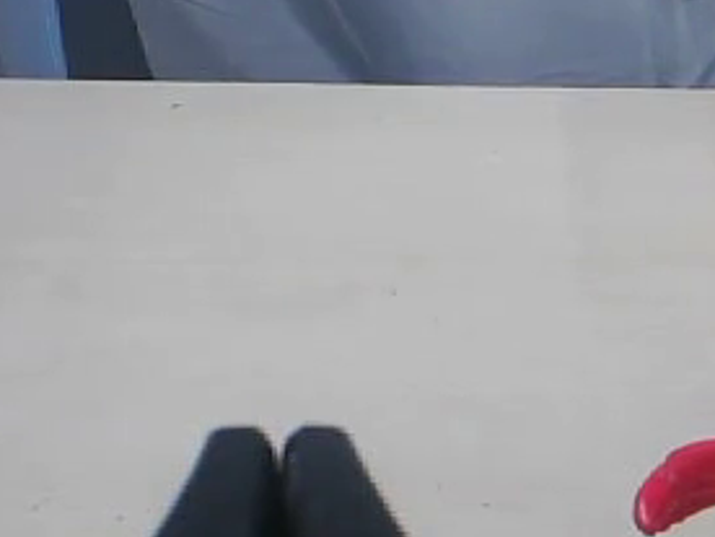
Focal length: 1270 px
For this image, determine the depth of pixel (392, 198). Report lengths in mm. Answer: 593
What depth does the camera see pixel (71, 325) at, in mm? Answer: 509
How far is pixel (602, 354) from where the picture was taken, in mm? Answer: 485
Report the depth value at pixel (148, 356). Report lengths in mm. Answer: 489
